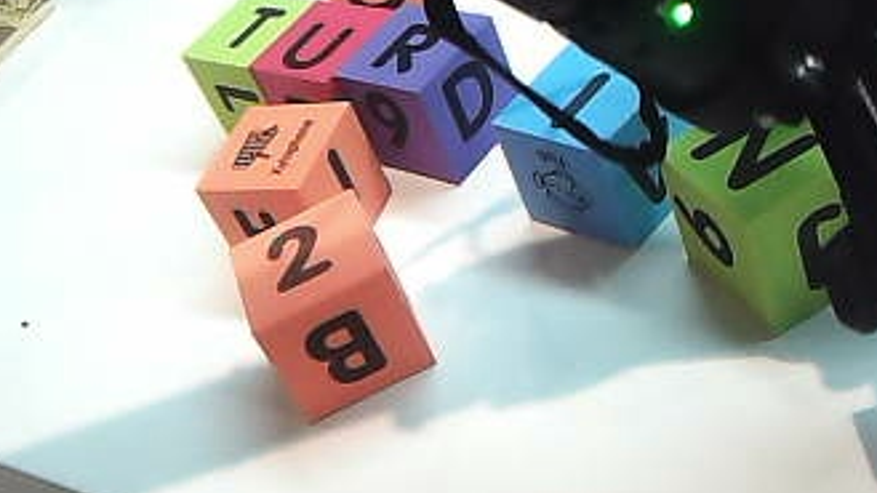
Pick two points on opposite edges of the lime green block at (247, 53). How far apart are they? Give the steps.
Real size ≈ 6.6 cm
Edge pixels: (203, 94), (306, 0)
Size in pixels = √((306 − 203)² + (94 − 0)²) = 139 px
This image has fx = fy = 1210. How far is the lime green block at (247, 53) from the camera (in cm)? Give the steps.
Depth = focal length × real size ÷ size in pixels = 1210 × 6.6 ÷ 139 = 57.5 cm
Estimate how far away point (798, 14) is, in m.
0.28
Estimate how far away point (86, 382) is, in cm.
49.7
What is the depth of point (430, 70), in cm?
47.7
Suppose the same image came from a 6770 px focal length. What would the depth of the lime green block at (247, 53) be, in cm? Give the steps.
Depth = focal length × real size ÷ size in pixels = 6770 × 6.6 ÷ 139 = 321.5 cm
